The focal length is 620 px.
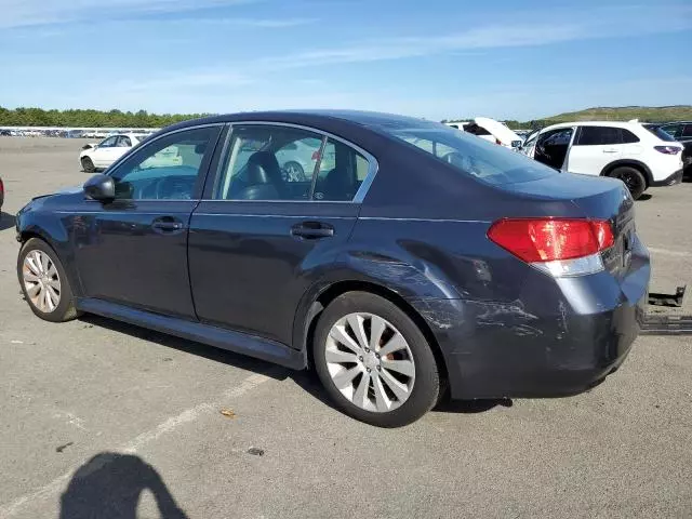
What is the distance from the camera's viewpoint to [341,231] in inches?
126

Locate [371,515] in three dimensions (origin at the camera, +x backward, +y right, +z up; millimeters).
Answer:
(-2568, 106, -1068)

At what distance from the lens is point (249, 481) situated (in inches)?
110

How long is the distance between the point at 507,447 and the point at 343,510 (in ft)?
3.14

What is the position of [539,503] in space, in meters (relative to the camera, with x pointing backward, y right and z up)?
(-2.62, 0.82, -1.04)

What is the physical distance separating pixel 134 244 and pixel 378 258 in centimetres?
188

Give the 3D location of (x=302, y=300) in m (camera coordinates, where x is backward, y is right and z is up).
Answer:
(-3.36, -0.24, -0.22)

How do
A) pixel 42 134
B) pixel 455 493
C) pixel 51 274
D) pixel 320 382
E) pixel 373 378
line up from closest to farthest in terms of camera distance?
pixel 455 493, pixel 373 378, pixel 320 382, pixel 51 274, pixel 42 134

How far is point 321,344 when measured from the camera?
11.1ft

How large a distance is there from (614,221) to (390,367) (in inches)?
52.3

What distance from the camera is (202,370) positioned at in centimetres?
406

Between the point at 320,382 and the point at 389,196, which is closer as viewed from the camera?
the point at 389,196

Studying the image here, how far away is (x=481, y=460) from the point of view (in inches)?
117

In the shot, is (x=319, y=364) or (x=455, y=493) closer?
(x=455, y=493)

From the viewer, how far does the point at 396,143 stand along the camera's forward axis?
3.26 m

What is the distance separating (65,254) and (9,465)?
2024mm

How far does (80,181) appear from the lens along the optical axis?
17.9 m

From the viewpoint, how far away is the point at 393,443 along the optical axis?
10.2 ft

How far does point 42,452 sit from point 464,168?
2.57m

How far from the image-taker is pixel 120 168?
4441 millimetres

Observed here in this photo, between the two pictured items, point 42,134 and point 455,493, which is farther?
point 42,134

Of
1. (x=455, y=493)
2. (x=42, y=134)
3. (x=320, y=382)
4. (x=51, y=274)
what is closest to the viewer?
(x=455, y=493)

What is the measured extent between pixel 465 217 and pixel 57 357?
3064 millimetres
